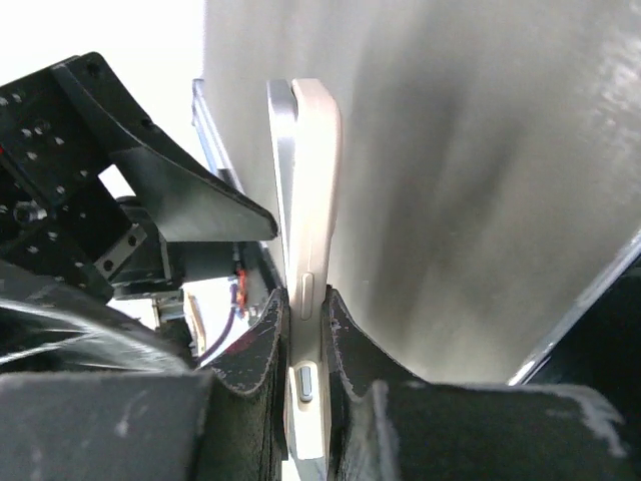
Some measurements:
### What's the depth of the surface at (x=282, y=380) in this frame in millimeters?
Around 94 millimetres.

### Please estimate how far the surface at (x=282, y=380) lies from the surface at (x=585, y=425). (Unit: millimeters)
Around 71 millimetres.

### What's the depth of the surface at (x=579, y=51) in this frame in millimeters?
Around 100 millimetres.

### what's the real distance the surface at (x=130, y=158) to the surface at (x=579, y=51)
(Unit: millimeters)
Around 187 millimetres.

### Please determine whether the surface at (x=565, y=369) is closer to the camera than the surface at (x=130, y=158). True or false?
True.

